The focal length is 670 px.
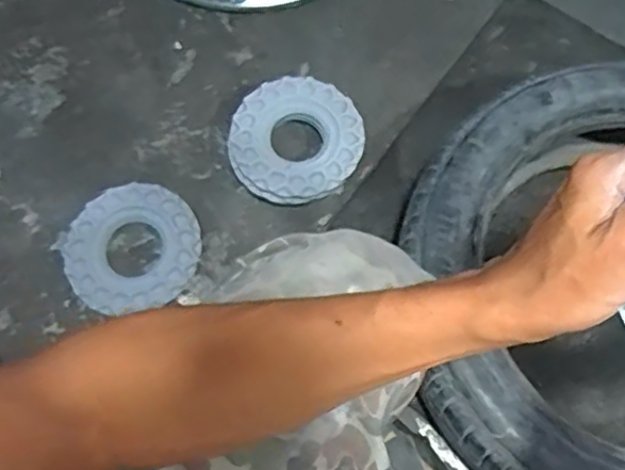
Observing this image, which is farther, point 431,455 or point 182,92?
point 182,92

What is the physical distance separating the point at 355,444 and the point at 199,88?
65.5 centimetres

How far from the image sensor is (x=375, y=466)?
1.449 ft

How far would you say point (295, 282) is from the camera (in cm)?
42.0

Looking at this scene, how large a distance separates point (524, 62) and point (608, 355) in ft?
1.366

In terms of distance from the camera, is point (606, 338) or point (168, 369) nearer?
point (168, 369)

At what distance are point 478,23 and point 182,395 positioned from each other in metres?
0.789

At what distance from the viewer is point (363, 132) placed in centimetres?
85.4

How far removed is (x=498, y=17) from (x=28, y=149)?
0.694 m

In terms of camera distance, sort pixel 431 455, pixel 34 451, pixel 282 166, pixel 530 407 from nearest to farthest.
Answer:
pixel 34 451, pixel 530 407, pixel 431 455, pixel 282 166

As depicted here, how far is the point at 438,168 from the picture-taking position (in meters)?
0.728

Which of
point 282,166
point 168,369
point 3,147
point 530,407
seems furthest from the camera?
point 3,147

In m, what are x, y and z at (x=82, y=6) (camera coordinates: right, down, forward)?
(-0.339, -0.339, 0.995)

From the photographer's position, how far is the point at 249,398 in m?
0.356

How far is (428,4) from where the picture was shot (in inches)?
38.00

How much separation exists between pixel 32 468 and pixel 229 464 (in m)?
0.114

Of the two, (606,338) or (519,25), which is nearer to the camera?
(606,338)

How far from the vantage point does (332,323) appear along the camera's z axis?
13.62 inches

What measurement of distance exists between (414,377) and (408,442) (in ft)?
1.156

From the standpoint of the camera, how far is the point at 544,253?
31.8 cm

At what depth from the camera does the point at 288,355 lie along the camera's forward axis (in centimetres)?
35.2

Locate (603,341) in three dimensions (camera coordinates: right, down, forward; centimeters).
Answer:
(34.4, 12.5, 78.5)

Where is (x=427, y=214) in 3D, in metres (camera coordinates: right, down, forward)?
(0.123, -0.022, 0.710)
